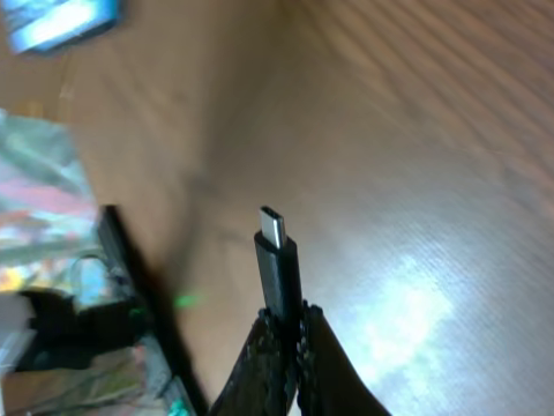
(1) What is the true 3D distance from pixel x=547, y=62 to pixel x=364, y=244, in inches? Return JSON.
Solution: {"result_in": 6.3}
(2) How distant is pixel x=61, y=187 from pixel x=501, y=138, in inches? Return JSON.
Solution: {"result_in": 40.6}
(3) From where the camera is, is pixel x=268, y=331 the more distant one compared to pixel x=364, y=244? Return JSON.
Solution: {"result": false}
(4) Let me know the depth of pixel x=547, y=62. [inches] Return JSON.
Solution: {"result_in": 8.0}
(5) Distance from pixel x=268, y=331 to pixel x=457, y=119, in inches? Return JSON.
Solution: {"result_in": 8.3}
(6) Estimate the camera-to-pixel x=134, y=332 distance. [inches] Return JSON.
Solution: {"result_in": 18.7}
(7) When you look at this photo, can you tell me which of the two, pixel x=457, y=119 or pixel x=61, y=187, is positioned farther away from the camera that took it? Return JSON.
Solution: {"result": "pixel x=61, y=187"}
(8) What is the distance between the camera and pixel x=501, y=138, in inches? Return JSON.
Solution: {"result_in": 8.7}
